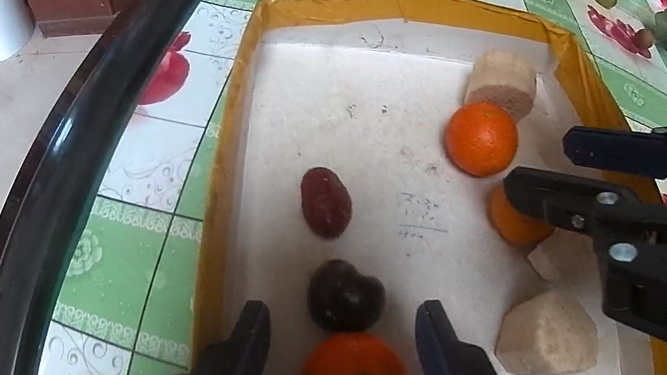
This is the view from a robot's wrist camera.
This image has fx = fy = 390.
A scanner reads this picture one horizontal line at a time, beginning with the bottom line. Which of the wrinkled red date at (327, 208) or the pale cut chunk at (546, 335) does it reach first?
the pale cut chunk

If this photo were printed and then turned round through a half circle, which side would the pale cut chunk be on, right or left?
left

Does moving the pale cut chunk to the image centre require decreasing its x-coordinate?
yes

